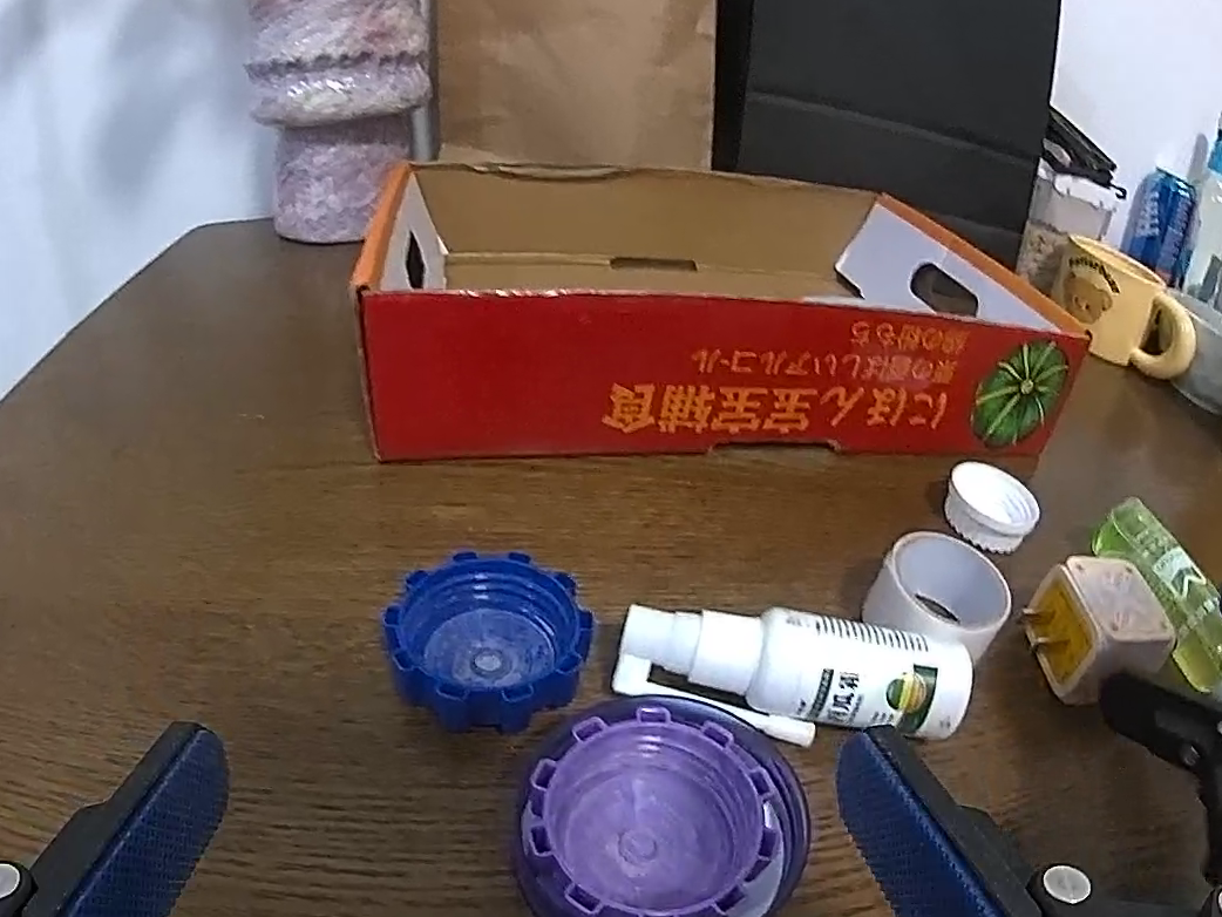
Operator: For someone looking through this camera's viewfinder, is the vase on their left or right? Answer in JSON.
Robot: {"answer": "left"}
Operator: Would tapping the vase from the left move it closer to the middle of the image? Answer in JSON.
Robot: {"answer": "yes"}
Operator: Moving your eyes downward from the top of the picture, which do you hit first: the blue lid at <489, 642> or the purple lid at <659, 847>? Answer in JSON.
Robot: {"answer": "the blue lid"}
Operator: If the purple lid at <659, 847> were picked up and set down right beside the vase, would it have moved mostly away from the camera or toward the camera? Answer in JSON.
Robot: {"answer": "away from the camera"}
